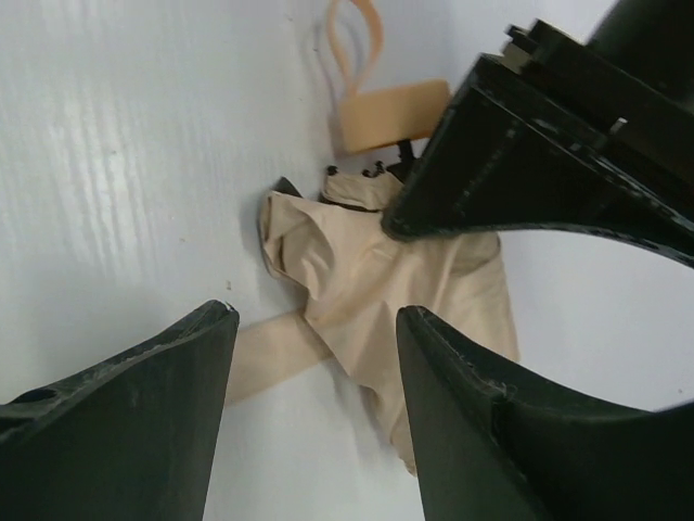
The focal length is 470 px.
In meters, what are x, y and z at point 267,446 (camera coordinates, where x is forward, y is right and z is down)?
(0.216, -0.037, 0.087)

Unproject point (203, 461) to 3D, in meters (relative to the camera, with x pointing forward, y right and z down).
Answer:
(0.115, -0.036, 0.051)

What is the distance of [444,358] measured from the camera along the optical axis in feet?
0.33

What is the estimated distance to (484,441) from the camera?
7.6 cm

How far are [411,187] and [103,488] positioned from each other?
16.2cm

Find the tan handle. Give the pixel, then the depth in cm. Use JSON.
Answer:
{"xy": [393, 112], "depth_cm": 20.9}

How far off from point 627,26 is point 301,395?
0.19 metres

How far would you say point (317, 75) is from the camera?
0.739 ft

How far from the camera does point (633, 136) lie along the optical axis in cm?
14.9

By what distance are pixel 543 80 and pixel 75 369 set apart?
0.633ft

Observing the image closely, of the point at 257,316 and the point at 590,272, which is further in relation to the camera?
the point at 590,272

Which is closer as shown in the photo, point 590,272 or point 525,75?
point 525,75

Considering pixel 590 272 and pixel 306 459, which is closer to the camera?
pixel 306 459

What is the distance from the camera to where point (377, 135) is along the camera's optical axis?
0.690 ft

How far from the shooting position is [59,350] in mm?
164

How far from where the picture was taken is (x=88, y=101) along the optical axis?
16.6 centimetres

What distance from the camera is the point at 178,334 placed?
0.11 metres

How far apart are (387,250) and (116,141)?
121 mm
